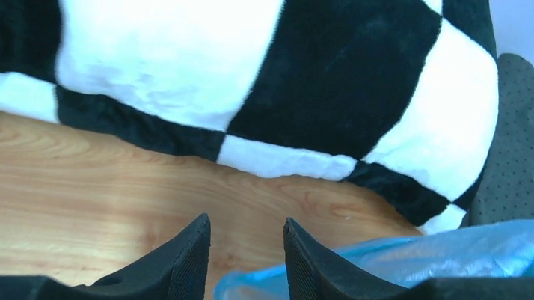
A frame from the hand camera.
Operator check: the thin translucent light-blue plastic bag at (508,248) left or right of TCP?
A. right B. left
A
